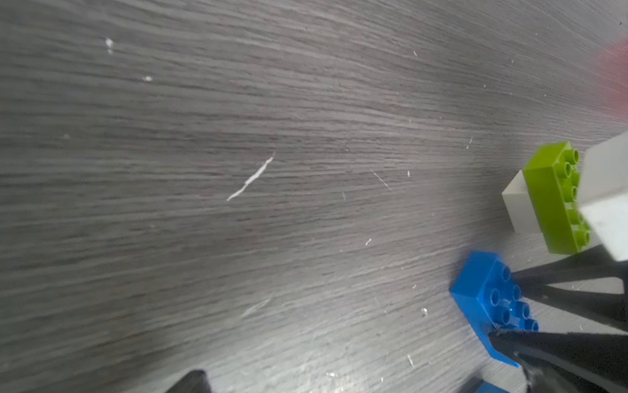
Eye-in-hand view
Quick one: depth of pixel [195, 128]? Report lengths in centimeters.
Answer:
roughly 12.0cm
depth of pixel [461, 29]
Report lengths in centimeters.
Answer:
roughly 19.5cm
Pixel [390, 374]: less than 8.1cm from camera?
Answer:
no
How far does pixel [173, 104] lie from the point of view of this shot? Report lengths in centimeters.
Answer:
roughly 11.7cm
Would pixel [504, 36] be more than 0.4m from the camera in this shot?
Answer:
no
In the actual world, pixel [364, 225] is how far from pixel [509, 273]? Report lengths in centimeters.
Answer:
roughly 9.3cm
